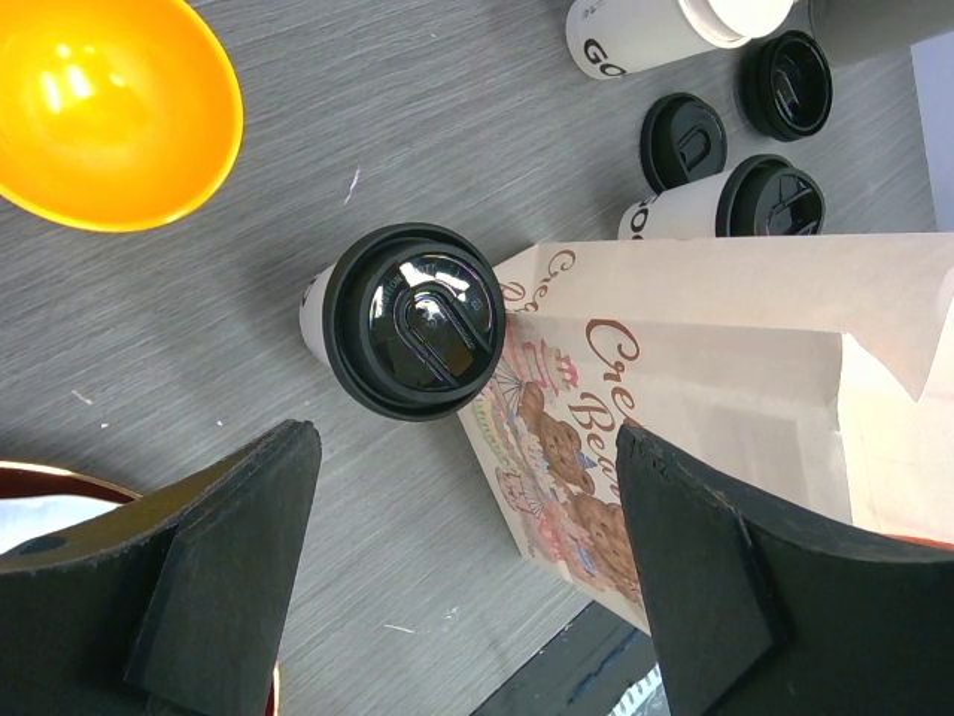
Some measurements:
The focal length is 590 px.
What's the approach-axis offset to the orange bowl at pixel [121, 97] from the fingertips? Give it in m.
about 0.191 meters
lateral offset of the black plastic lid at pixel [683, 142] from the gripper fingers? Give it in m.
right: 0.169 meters
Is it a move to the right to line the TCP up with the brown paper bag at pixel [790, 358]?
yes
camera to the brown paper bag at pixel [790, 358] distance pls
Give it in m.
about 0.168 meters
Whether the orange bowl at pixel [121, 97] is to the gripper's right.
no
